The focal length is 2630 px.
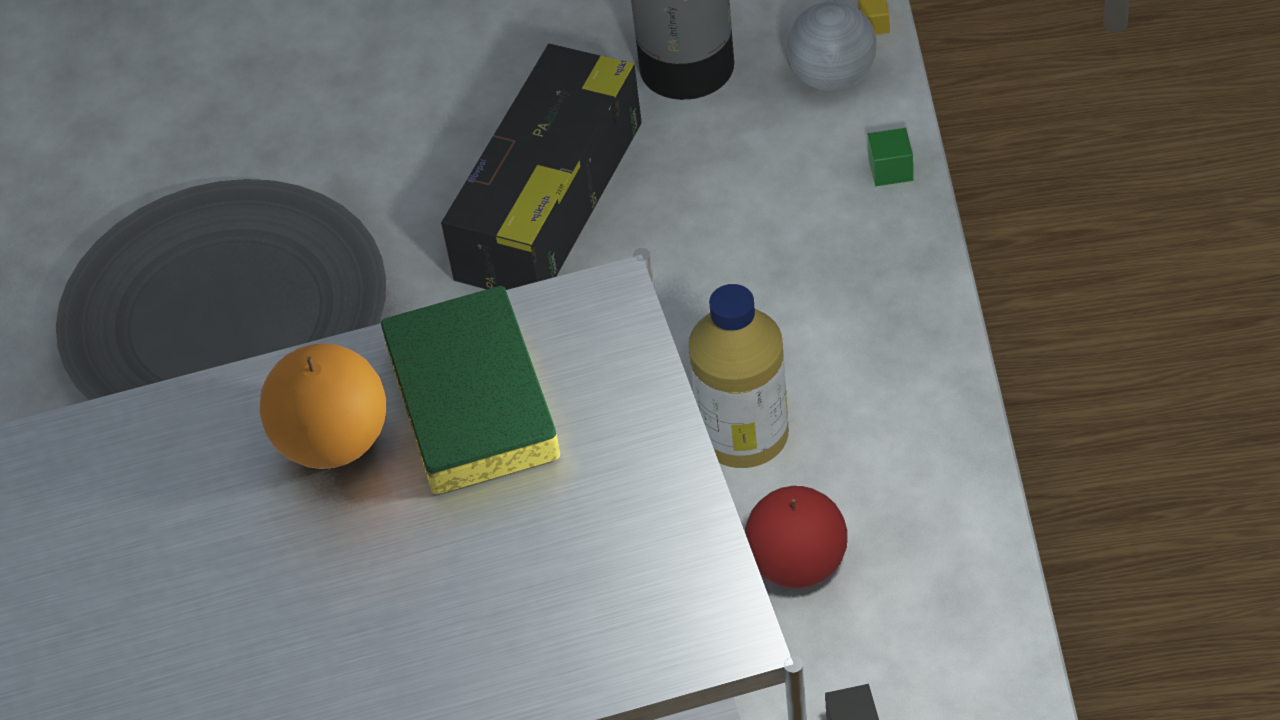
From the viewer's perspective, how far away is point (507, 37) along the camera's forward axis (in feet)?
7.017

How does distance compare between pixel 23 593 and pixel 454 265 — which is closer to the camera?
pixel 23 593

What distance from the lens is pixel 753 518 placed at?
1.755m

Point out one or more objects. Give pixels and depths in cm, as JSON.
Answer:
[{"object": "sponge", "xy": [470, 390], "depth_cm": 147.3}, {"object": "bottle", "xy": [740, 379], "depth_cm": 176.9}]

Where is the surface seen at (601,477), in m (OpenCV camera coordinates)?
(-0.021, 0.065, 1.460)

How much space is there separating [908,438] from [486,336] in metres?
0.454

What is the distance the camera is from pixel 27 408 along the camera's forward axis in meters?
1.937

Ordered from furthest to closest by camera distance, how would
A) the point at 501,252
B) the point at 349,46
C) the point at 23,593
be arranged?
the point at 349,46, the point at 501,252, the point at 23,593

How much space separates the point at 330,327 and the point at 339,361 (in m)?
0.507

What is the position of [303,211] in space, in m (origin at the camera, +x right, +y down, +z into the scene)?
(-0.258, -0.114, 2.018)

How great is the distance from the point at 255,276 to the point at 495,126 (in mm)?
230

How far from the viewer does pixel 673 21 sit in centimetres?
201.1

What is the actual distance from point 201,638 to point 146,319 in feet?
1.983

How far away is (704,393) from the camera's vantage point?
70.73 inches

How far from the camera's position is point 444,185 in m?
2.042

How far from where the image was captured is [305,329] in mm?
1957

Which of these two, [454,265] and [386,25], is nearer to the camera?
[454,265]

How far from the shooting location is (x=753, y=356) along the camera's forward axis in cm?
176.6
